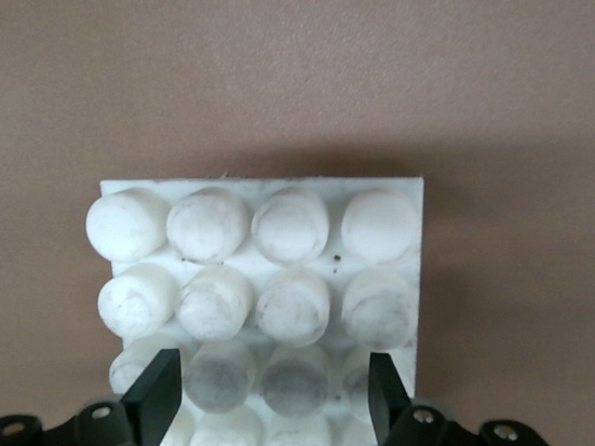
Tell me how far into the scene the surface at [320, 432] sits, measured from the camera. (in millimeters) approx. 172 millimeters
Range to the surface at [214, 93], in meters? approx. 0.157 meters
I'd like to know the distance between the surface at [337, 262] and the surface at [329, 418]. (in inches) approx. 2.8 inches
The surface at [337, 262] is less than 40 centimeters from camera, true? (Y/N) Y
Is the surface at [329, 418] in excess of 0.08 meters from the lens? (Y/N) Y
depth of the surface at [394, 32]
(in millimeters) approx. 143 millimeters
